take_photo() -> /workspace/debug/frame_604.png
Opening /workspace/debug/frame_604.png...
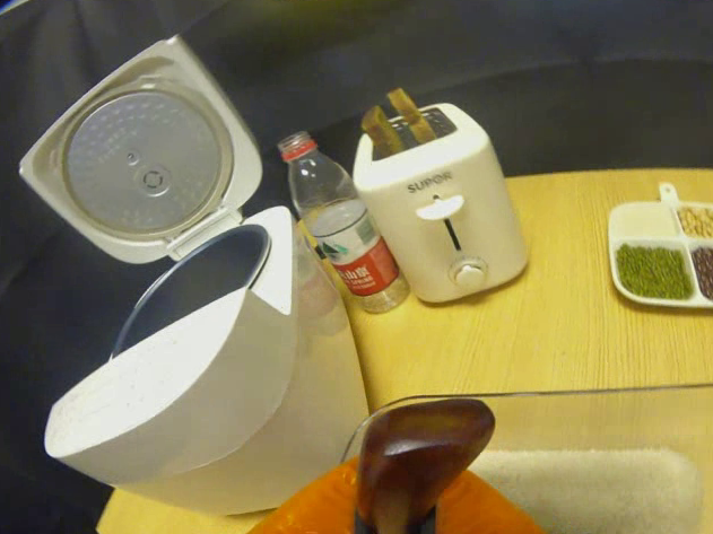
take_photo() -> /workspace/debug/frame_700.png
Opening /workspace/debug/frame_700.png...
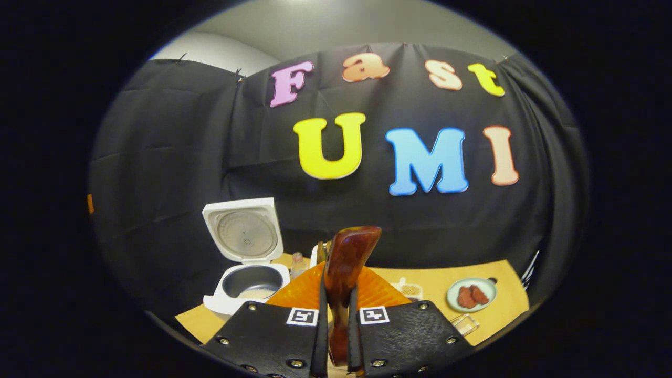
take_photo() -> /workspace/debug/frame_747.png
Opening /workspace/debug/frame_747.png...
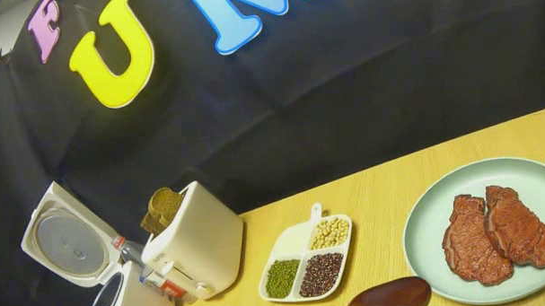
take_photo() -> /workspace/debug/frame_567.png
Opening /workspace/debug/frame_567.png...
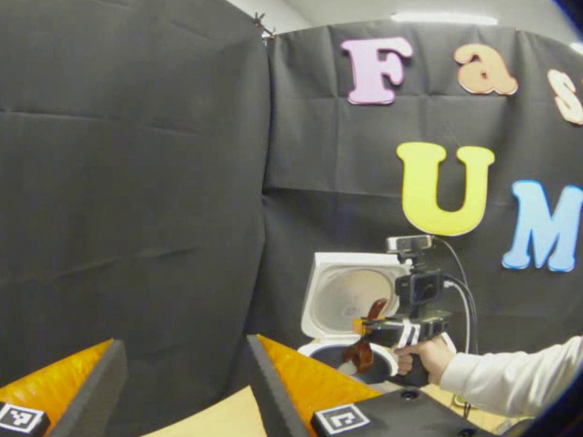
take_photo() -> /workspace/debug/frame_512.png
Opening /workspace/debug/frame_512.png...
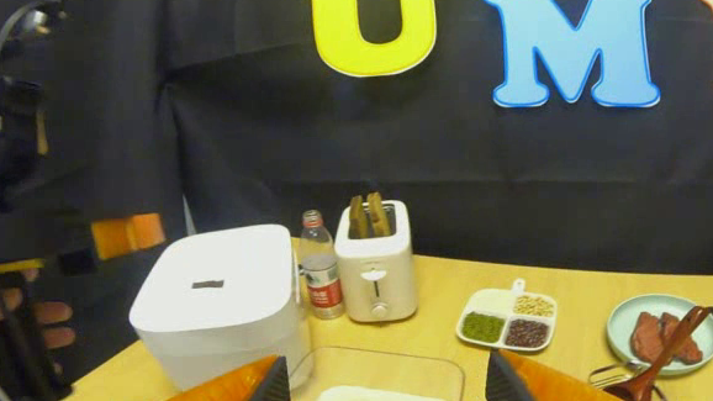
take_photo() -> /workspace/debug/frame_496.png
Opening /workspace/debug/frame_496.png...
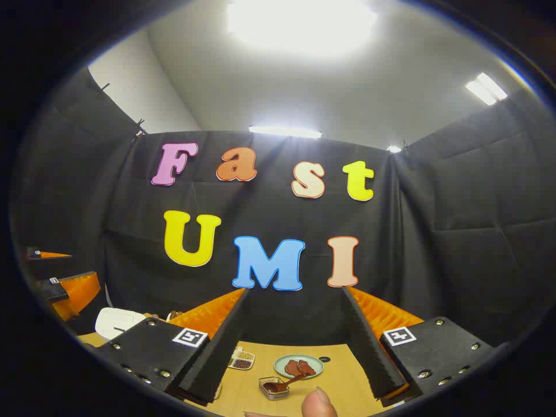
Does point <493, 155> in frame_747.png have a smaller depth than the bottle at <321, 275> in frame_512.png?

yes

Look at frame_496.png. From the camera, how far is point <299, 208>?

96.1 centimetres

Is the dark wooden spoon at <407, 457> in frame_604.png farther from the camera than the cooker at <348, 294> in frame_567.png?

no

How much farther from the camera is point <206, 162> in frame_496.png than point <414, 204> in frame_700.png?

35.4 centimetres

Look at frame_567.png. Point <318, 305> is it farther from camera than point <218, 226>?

no

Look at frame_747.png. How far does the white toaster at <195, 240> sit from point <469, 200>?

43.7 centimetres

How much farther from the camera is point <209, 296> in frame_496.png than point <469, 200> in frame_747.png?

54.2 centimetres

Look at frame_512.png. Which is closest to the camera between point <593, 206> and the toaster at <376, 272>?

the toaster at <376, 272>

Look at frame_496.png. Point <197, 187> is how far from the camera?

95.1 centimetres

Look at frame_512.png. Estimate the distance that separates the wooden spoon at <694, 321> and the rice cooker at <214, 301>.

59.4 centimetres

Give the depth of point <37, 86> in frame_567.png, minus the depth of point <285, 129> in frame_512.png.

-55.2 centimetres

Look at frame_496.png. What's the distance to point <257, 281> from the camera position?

85.6 centimetres

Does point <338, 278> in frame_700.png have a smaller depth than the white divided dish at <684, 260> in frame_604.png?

yes

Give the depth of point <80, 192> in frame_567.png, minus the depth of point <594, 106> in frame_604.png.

14.8 centimetres

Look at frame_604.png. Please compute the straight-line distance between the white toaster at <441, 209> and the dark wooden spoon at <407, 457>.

23.1 centimetres

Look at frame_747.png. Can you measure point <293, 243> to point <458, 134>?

39.2 centimetres

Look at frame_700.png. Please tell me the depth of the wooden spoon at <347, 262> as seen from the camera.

8.2 centimetres

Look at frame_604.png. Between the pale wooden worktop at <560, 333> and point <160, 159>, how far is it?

41.6 centimetres

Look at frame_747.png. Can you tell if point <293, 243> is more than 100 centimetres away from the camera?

no

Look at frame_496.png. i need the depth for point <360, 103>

193.5 centimetres

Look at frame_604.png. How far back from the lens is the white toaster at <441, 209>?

27.1 centimetres

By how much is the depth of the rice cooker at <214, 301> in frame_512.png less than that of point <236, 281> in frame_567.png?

63.4 centimetres

